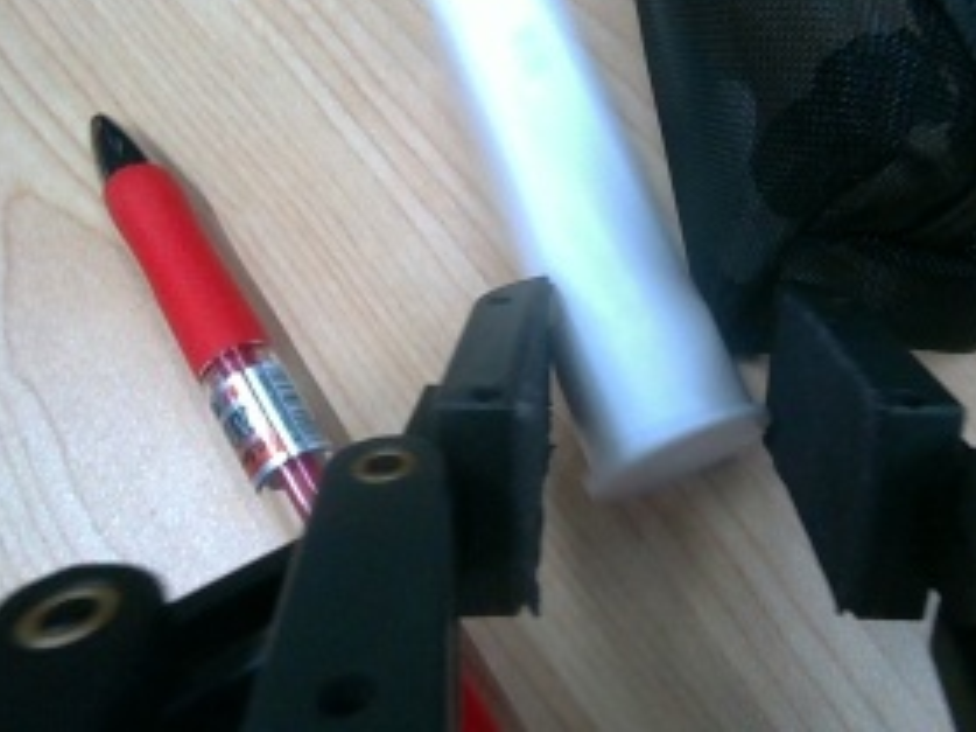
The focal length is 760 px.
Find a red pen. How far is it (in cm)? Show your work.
Position in the image: (281, 446)
Edges: (173, 332), (240, 294)
Size in pixels = sqrt((240 - 173)^2 + (332 - 294)^2) = 77 px
Real size: about 1.1 cm
Depth = focal length * real size / size in pixels = 760 * 1.1 / 77 = 10.9 cm
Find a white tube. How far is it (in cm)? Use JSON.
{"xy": [666, 415], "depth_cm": 9.1}
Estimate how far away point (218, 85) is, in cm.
14.2
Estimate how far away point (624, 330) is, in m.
0.10
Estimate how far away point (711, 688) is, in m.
0.10
